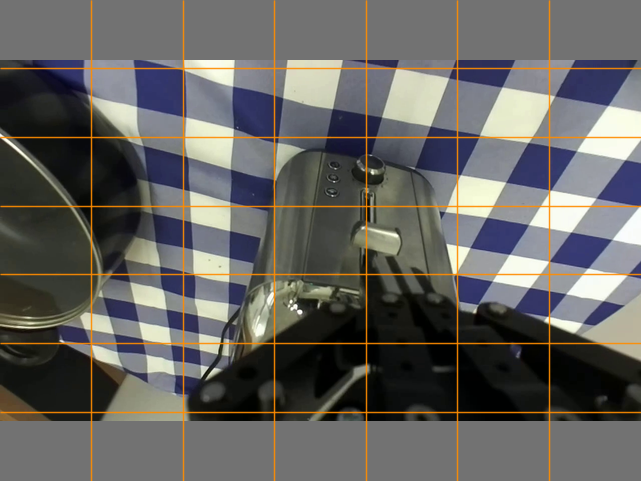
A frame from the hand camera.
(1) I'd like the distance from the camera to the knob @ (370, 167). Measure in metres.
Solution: 0.291m.
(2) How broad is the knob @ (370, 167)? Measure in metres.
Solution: 0.026m.
